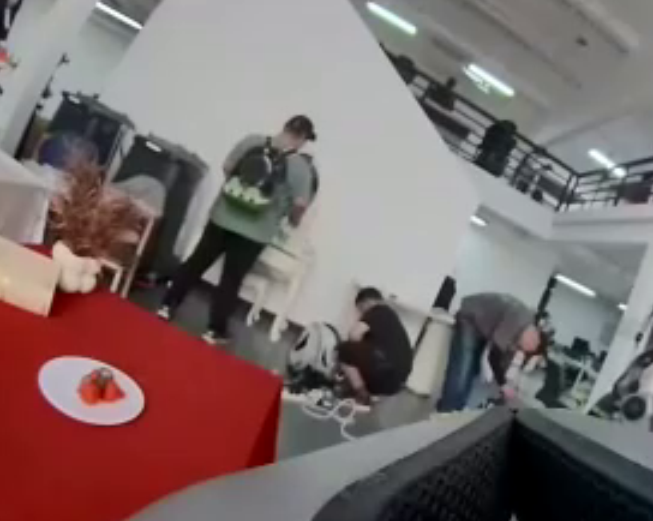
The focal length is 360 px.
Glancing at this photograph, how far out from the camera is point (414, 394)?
10.049 feet

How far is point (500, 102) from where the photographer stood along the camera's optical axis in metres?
7.01

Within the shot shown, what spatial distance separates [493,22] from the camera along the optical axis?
5425 mm

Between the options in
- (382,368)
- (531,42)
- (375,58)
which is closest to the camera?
(382,368)

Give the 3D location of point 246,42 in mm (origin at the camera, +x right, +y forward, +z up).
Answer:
(-916, 3435, 2034)

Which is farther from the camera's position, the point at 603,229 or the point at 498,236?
the point at 498,236

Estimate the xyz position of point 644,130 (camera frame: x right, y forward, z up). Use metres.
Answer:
(5.381, 4.456, 2.376)

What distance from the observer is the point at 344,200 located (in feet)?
11.44

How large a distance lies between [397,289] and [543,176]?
3.52 metres

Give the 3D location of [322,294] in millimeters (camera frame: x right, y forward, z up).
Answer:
(-38, 3522, -306)

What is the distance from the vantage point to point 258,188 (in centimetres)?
255.3

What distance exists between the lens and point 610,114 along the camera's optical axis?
444.9 cm

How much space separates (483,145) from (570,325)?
12.938 ft

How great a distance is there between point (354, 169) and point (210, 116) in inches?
56.34

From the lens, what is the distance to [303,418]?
7.074 feet

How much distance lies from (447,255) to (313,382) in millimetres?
1854

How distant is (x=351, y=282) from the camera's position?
3.52 m

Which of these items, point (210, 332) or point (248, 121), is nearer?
point (210, 332)

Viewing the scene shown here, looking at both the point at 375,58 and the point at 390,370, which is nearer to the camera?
the point at 390,370

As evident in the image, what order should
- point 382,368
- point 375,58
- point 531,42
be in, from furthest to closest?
point 531,42
point 375,58
point 382,368

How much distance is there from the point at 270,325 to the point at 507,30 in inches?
245.63

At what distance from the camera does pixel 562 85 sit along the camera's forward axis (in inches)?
222.49

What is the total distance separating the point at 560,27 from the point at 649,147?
9.651 feet
